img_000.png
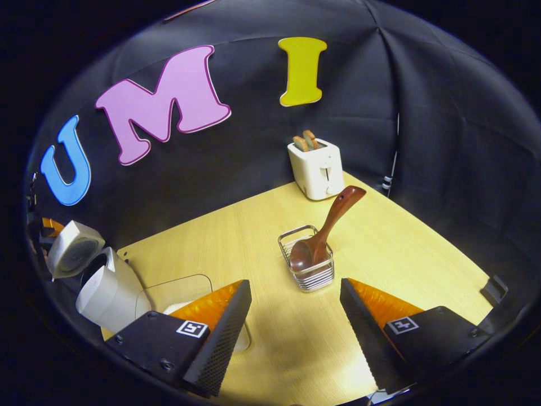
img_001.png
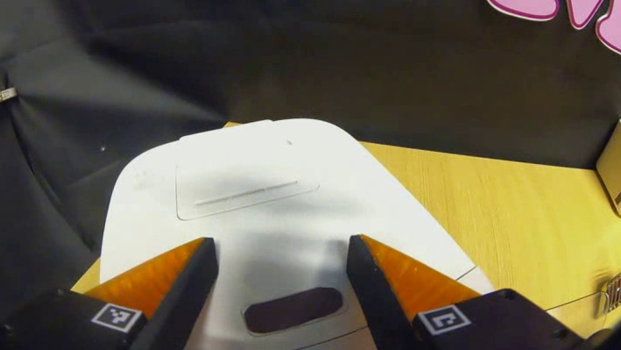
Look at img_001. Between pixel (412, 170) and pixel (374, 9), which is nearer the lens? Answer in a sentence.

Comparing pixel (374, 9) and pixel (412, 170), the smaller distance from the camera belongs to pixel (374, 9).

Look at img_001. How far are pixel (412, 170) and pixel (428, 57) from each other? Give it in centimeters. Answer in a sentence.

In the real scene, pixel (412, 170) and pixel (428, 57) are separated by 24.6 cm, point to point.

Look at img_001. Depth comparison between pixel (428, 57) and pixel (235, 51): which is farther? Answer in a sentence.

Between pixel (428, 57) and pixel (235, 51), the greater distance from the camera belongs to pixel (235, 51).

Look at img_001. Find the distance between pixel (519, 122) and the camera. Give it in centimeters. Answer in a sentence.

The range from the camera to pixel (519, 122) is 39.5 cm.

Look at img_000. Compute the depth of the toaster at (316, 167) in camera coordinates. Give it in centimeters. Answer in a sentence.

Measured from the camera, the toaster at (316, 167) is 47.8 cm away.

